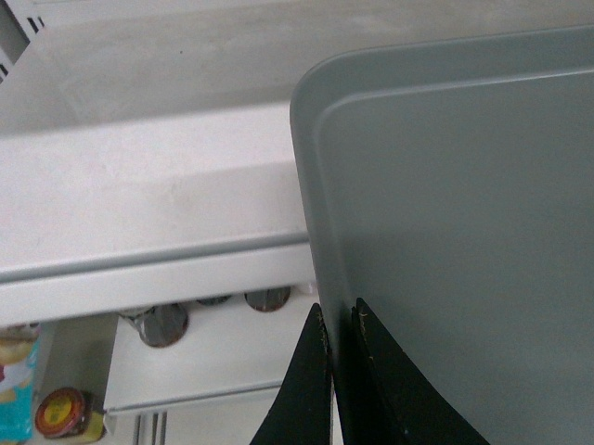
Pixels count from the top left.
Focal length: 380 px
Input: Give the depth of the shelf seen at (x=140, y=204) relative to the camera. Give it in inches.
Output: ~10.0 in
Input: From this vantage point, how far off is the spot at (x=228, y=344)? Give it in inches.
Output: ~20.1 in
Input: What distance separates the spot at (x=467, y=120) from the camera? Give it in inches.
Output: ~5.5 in
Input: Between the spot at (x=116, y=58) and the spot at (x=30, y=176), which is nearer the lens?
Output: The spot at (x=30, y=176)
